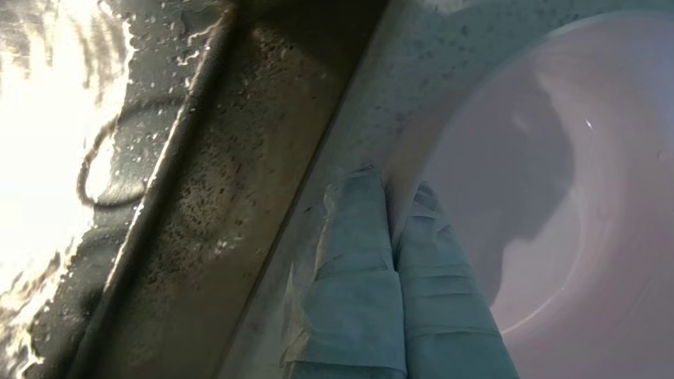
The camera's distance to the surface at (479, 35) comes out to 16.8 cm.
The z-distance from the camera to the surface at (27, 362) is 33.2 cm.
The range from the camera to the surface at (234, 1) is 32.8 cm.
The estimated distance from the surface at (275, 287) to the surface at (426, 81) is 9.1 cm.
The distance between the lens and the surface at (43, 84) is 31.0 cm.
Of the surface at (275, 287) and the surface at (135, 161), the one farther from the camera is the surface at (135, 161).
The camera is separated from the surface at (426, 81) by 16.4 cm.
